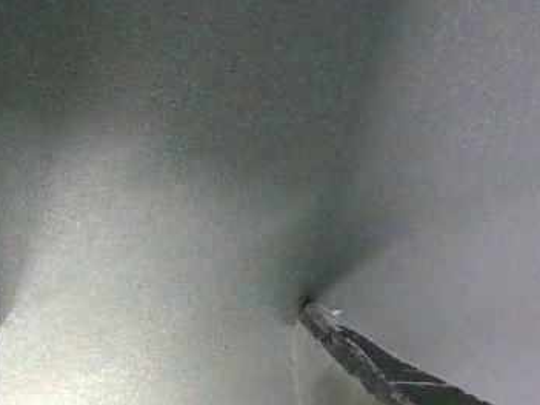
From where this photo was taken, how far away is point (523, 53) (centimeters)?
About 11.2 centimeters.
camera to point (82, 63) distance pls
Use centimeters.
It's 10.1 centimeters away.
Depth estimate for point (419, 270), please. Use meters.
Estimated at 0.148 meters.
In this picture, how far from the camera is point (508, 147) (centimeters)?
The depth is 12.6 centimeters.
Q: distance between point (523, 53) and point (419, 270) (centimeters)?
Looks like 5.2 centimeters.
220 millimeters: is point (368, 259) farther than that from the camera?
no
